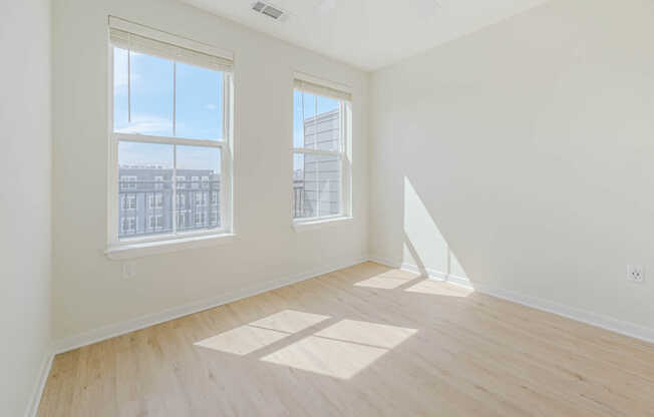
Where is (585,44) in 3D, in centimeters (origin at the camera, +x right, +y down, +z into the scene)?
(212, -134, 236)

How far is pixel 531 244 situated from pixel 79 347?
3.82 metres

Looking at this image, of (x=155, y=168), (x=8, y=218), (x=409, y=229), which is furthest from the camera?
(x=409, y=229)

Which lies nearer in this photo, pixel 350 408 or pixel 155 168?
pixel 350 408

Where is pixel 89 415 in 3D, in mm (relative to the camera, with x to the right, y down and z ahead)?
(-1204, 1051, 1460)

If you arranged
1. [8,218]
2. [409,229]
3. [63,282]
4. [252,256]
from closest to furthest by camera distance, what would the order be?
[8,218] → [63,282] → [252,256] → [409,229]

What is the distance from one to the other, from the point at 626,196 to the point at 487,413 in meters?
2.01

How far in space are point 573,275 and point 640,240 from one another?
52 cm

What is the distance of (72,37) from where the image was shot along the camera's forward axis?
6.55 feet

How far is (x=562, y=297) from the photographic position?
8.38ft

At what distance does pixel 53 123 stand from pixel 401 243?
140 inches

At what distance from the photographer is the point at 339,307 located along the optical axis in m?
2.73

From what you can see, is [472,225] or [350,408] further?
[472,225]

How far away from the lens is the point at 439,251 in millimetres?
3410

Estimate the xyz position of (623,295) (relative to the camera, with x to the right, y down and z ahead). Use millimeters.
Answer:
(2325, 681, 2256)

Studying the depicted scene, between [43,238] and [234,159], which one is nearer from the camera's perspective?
[43,238]

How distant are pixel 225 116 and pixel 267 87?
564mm

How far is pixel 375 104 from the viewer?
407 cm

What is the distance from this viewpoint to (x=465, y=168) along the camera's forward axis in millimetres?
3145

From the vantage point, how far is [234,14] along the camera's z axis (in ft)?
8.66

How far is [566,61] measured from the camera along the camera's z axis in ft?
8.04

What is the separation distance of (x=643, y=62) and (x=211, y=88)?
3496mm

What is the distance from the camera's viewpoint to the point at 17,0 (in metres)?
1.29
